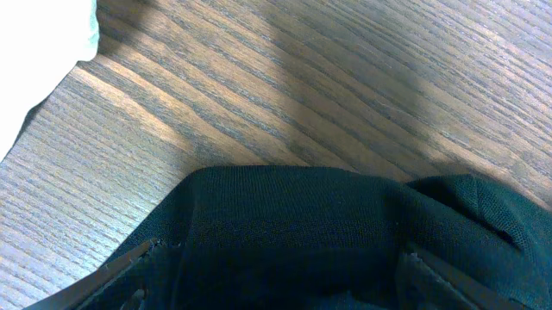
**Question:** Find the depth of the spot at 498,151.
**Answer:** 150 mm from the camera.

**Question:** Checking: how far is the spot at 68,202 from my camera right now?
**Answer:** The spot at 68,202 sits about 123 mm away.

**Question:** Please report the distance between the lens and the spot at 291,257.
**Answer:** Roughly 101 mm from the viewpoint.

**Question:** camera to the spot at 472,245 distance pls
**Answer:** 102 mm or so.

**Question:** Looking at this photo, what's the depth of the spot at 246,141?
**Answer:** The camera is 135 mm from the spot at 246,141.

